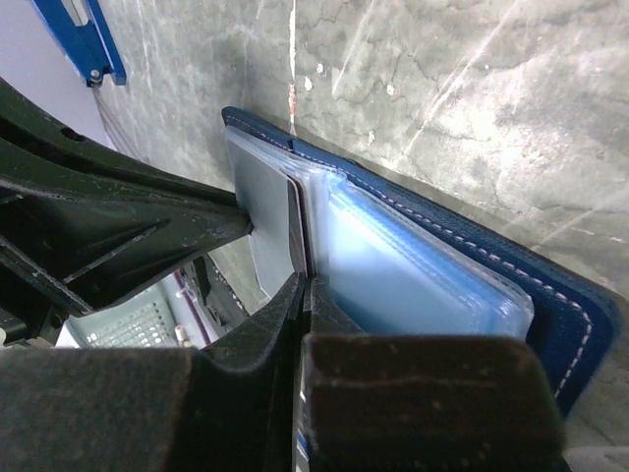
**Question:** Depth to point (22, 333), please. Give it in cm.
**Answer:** 15.5

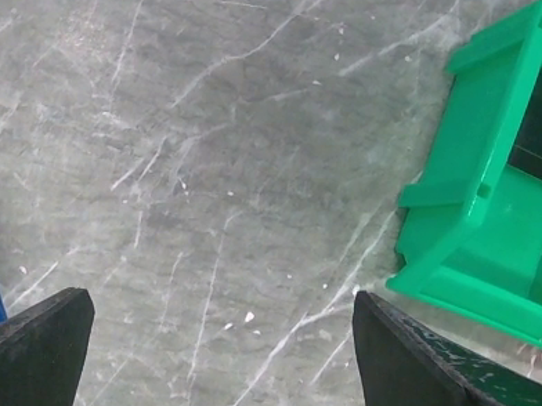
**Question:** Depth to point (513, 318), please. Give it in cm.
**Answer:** 31.2

